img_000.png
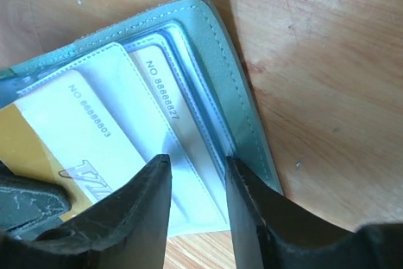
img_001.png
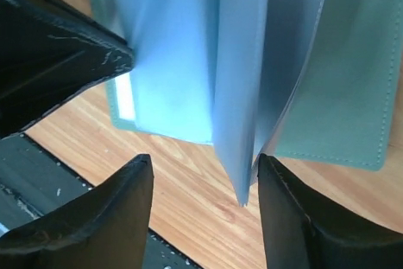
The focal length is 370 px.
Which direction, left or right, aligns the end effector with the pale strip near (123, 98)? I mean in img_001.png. left
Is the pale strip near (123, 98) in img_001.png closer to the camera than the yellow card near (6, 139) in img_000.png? no
